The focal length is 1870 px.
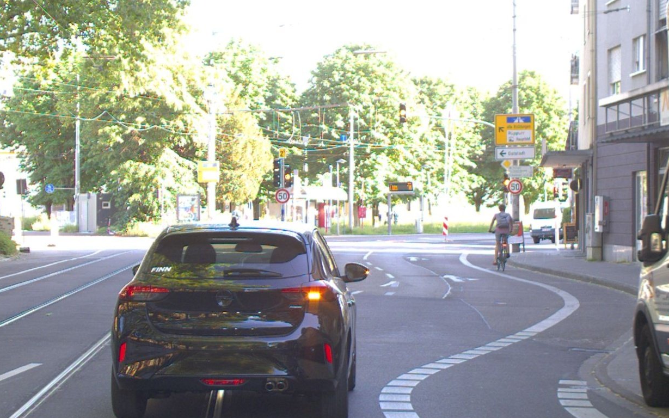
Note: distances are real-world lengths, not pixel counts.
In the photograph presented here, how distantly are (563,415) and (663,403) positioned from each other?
112 centimetres

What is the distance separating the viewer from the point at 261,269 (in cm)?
1279

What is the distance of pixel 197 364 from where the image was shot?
12.5 metres

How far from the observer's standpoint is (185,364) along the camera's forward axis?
41.2ft

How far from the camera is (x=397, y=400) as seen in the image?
15.2 meters

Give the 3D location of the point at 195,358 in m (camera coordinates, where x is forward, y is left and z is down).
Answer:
(12.39, 0.92, 0.99)

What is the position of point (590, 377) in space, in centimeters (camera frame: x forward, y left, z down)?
(1803, -247, 161)

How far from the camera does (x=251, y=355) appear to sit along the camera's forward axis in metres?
12.4

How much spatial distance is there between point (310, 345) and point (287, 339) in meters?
0.16

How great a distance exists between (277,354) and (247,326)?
320 mm

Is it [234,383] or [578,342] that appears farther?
[578,342]

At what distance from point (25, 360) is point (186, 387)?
21.4 ft

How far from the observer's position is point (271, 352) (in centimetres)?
1241

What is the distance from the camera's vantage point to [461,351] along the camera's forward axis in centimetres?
2080

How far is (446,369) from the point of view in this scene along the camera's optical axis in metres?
18.4

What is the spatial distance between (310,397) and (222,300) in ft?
2.87

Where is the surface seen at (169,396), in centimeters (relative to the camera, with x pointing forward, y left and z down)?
(1247, 111, 125)

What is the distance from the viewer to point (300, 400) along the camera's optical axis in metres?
13.2

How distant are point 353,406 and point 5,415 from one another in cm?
277
